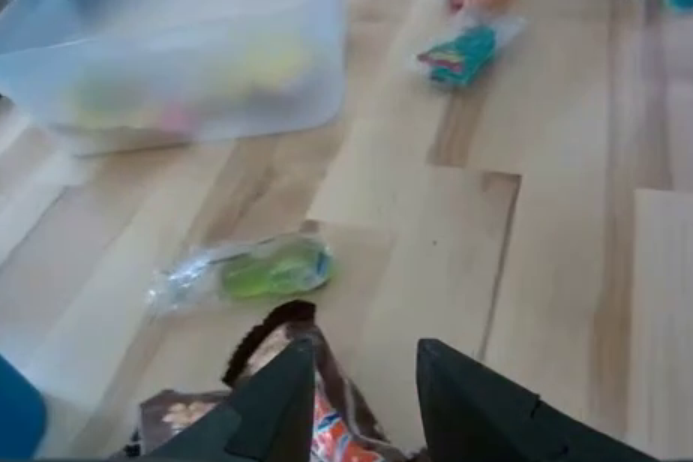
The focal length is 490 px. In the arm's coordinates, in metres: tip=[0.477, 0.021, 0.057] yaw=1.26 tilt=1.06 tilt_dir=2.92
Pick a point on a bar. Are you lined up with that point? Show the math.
Bar: pixel (354, 459)
Going straight down, the gripper lands at: (378, 425)
Error right in the picture ≈ -0.007 m
Error up in the picture ≈ -0.012 m
Picture right, in the arm's axes = (cos(yaw), sin(yaw)) = (cos(1.26), sin(1.26)) = (0.306, 0.952)
Picture up, in the arm's axes = (-sin(yaw), cos(yaw)) = (-0.952, 0.306)
Move = error right * picture right + error up * picture up = -0.007 * (0.306, 0.952) + (-0.012) * (-0.952, 0.306) = (0.009, -0.010) m
Target = tip + move = (0.477, 0.021) + (0.009, -0.010) = (0.486, 0.011) m
Distance to move = sqrt(0.009^2 + (-0.010)^2) = 0.013 m
Lined up (within 0.02 m)? 0.013 < 0.02, so yes
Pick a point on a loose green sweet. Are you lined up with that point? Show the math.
Loose green sweet: pixel (251, 273)
Going straight down, the gripper lands at: (378, 425)
Error right in the picture ≈ -0.048 m
Error up in the picture ≈ 0.073 m
Picture right, in the arm's axes = (cos(yaw), sin(yaw)) = (cos(1.26), sin(1.26)) = (0.306, 0.952)
Picture up, in the arm's axes = (-sin(yaw), cos(yaw)) = (-0.952, 0.306)
Move = error right * picture right + error up * picture up = -0.048 * (0.306, 0.952) + 0.073 * (-0.952, 0.306) = (-0.084, -0.023) m
Target = tip + move = (0.477, 0.021) + (-0.084, -0.023) = (0.393, -0.002) m
Distance to move = sqrt((-0.084)^2 + (-0.023)^2) = 0.087 m
Lined up (within 0.02 m)? 0.087 >= 0.02, so no
